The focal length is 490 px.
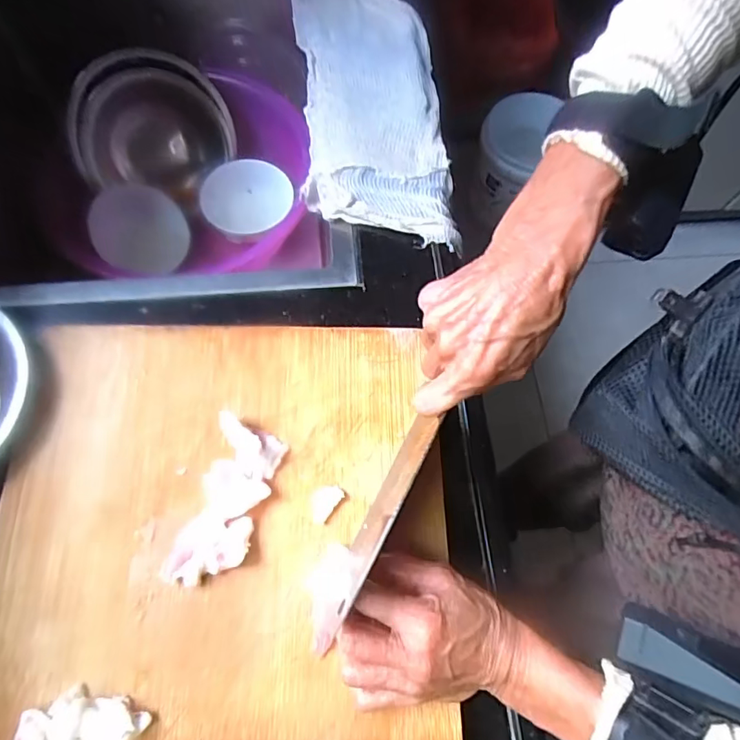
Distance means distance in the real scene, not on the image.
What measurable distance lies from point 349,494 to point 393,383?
3.74 inches

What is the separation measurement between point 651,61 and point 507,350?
16.4cm

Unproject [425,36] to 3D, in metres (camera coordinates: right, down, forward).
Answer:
(0.066, -0.402, 0.607)

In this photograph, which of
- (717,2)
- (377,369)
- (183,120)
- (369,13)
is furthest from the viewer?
(183,120)

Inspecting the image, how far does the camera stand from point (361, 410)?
0.40m

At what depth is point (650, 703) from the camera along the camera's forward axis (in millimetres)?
270

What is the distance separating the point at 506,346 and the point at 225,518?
0.23 m

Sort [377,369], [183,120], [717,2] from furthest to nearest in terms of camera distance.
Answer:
1. [183,120]
2. [377,369]
3. [717,2]

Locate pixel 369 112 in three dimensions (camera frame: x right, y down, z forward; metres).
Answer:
(-0.001, -0.283, 0.551)

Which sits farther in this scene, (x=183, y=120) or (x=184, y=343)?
(x=183, y=120)

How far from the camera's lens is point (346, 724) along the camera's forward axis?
0.32m

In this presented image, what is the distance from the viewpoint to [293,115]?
661 millimetres

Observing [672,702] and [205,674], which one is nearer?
[672,702]

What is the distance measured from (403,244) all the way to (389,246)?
15mm

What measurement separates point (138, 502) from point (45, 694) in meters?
0.13

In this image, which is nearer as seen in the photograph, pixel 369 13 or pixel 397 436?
pixel 397 436

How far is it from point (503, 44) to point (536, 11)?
109 mm

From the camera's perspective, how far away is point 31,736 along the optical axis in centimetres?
29.7

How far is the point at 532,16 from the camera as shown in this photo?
4.197 ft

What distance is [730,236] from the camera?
1.55m

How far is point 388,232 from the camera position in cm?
49.0

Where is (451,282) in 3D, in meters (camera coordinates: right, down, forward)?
(0.049, -0.053, 0.304)

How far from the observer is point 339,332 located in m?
0.42
